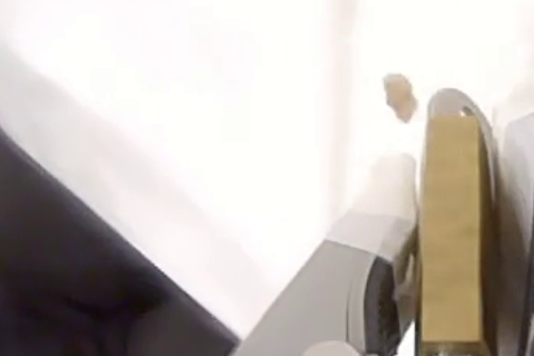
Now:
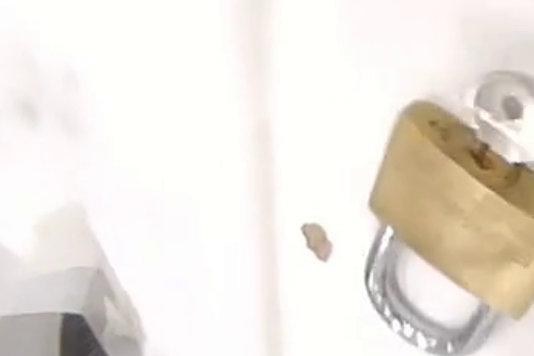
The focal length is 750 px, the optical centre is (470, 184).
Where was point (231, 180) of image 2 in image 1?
[304, 11]
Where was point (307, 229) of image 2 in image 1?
[390, 81]
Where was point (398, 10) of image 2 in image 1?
out of view
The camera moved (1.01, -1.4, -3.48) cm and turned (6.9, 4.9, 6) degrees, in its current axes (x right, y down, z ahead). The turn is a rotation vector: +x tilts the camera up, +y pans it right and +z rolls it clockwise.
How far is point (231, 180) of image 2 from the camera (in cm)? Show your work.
Match in image 1: (304, 11)
Lens distortion: small
With the camera's turn undone = (304, 11) rotated by (-6.9, -4.9, -6) degrees = (226, 123)
Disparity in y = 123 - 180 = -57 px
Pixels from centre = 123 - 184 = -61 px
Depth = (focal length * move down - pixels from centre * move ahead) / disparity = (750 * (-1.4) - (-61) * (-3.48)) / (-57) = (-1050 - 212.28) / (-57) = -1262.28 / (-57) = 22.1 cm
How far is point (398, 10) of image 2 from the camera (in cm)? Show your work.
Match in image 1: out of view, so can't triangulate
Depth by eye ≈ 14.8 cm
